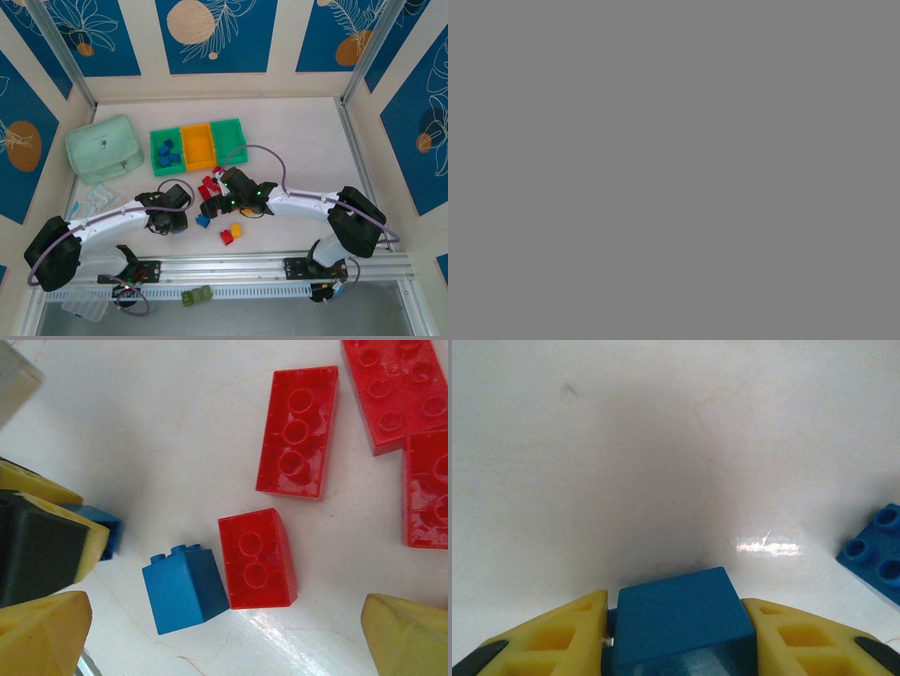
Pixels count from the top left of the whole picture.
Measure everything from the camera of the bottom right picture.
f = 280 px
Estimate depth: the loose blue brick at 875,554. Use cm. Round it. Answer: 10
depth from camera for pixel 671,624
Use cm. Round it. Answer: 8
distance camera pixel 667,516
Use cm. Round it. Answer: 10
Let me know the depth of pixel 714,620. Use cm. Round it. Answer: 8
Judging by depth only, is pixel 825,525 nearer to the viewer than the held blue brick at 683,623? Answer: Nope
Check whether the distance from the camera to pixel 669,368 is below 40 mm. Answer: Nope
